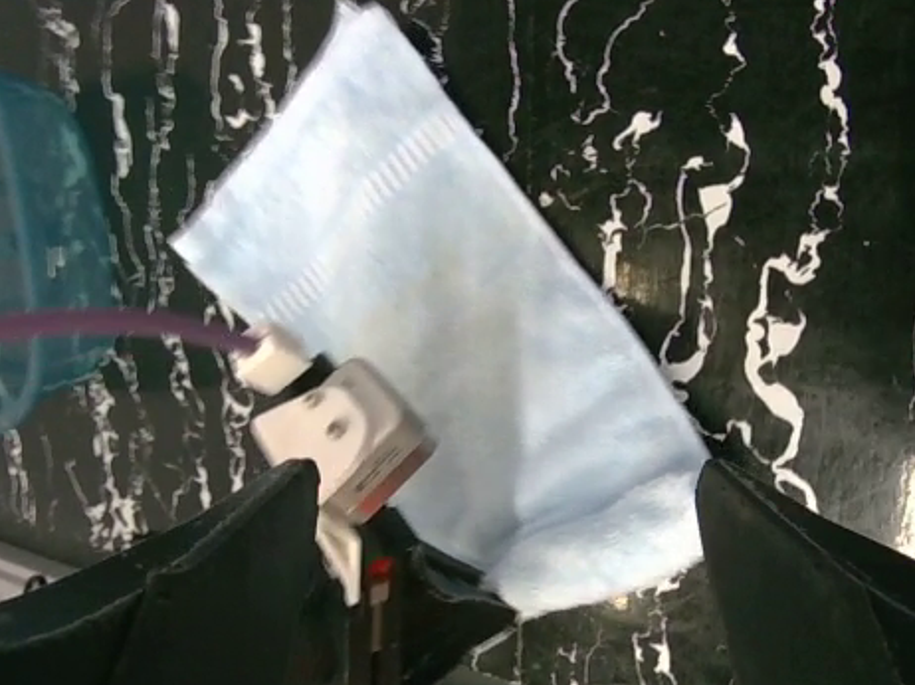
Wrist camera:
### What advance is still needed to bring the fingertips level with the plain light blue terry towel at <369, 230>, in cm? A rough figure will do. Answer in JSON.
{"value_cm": 23}

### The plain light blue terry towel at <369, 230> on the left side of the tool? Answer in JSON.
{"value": true}

